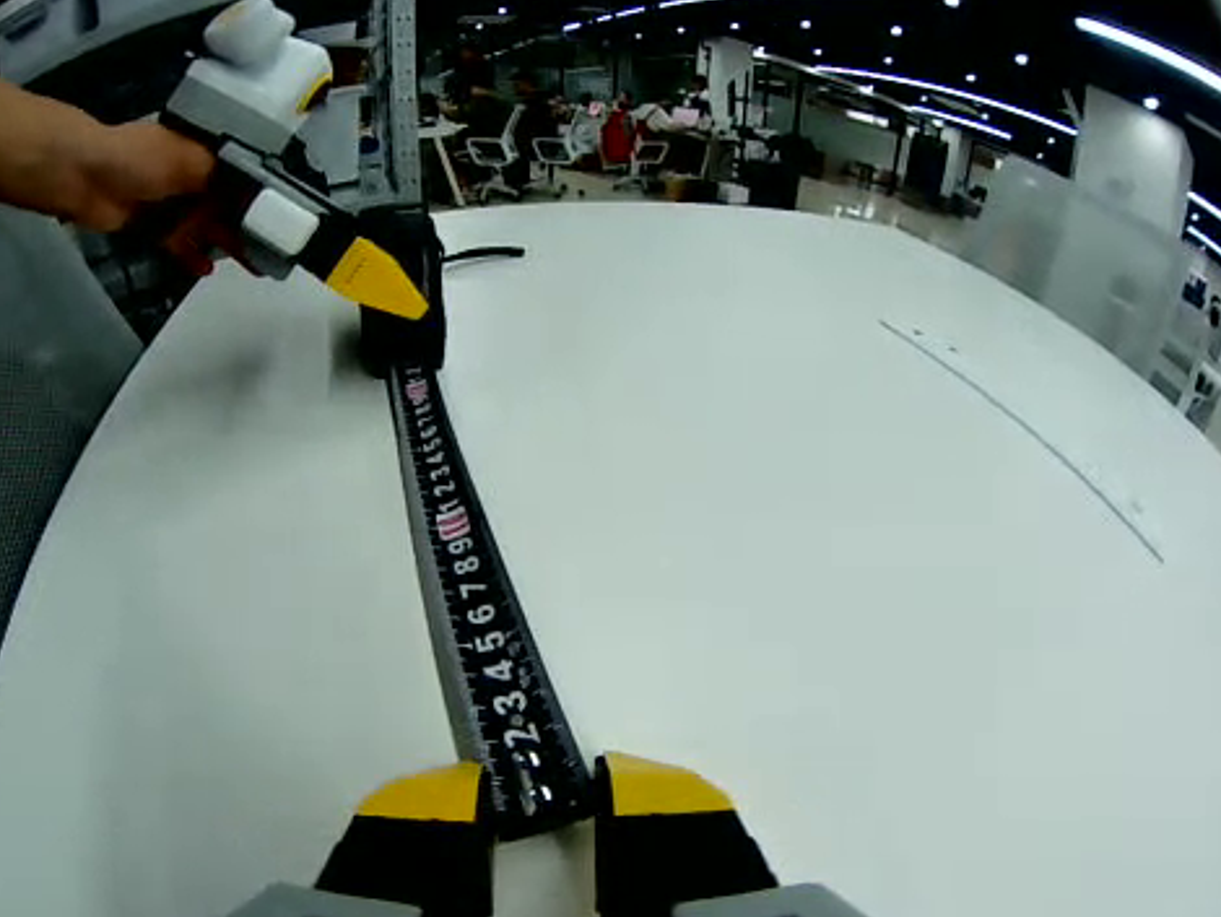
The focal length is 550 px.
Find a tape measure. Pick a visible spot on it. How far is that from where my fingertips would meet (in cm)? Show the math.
Where the fingertips would meet: at (568, 753), depth ≈ 12.5 cm
Tape measure: at (502, 702), depth ≈ 13.1 cm
Forward = object depth − fingertip depth = 13.1 − 12.5 = 0.6 cm
Right of the fingertips ≈ -1.6 cm
Down from the fingertips ≈ -1.2 cm
Distance = √(forward² + right² + down²) = √(0.6² + (-1.6)² + (-1.2)²) = 2.1 cm
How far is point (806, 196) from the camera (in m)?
4.132
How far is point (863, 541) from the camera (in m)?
0.196
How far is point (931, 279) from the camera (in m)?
0.550
